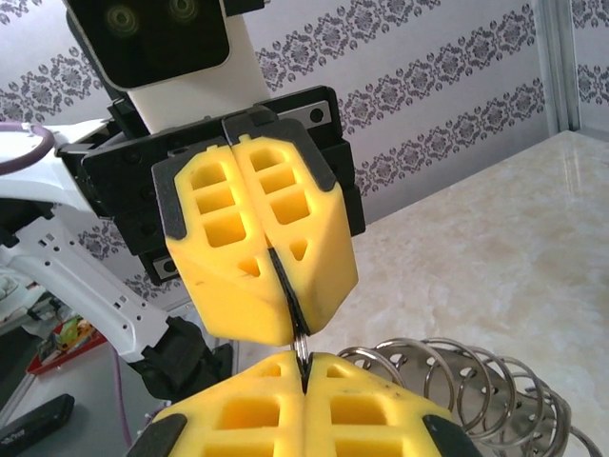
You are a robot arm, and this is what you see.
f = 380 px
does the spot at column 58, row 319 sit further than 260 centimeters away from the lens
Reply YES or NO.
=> NO
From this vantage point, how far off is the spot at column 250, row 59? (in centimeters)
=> 13.9 centimeters, roughly.
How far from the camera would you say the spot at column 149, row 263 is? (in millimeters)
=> I'd say 163 millimeters.
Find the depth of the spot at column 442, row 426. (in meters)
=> 0.060 meters or so.
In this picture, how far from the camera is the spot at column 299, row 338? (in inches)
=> Roughly 3.6 inches from the viewpoint.
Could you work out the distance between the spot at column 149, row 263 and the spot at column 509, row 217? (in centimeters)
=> Estimated: 57.5 centimeters.
